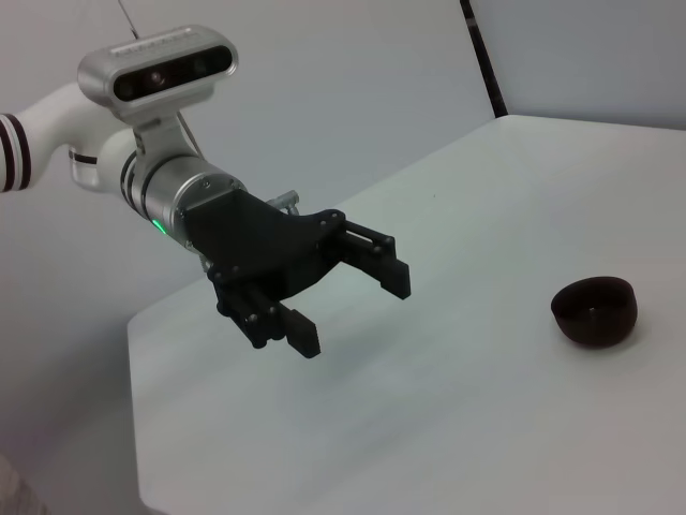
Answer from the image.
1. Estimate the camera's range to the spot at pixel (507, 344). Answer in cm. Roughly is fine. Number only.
47
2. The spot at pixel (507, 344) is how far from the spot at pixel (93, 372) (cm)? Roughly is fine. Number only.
57
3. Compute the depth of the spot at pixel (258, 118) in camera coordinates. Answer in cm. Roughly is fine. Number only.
83
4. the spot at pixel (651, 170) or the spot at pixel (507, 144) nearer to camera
spot at pixel (651, 170)
